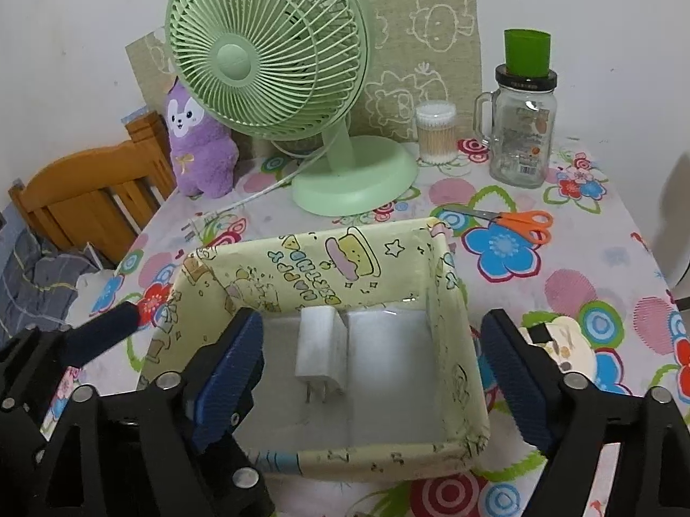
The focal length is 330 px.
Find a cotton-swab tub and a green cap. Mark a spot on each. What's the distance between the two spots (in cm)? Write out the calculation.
Cotton-swab tub: at (436, 132), depth: about 41.7 cm
Green cap: at (527, 54), depth: about 28.2 cm
Difference in the image plane: about 9.5 cm
Depth difference = 41.7 - 28.2 = 13.5 cm
Distance = sqrt(difference in the image plane^2 + depth difference^2) = sqrt(9.5^2 + 13.5^2) = 16.5 cm
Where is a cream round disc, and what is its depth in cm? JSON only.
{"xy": [567, 346], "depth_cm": 21.6}
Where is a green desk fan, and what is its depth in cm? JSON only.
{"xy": [267, 57], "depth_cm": 23.4}
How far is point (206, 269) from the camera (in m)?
0.24
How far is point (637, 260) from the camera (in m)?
0.27
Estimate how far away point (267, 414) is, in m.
0.22
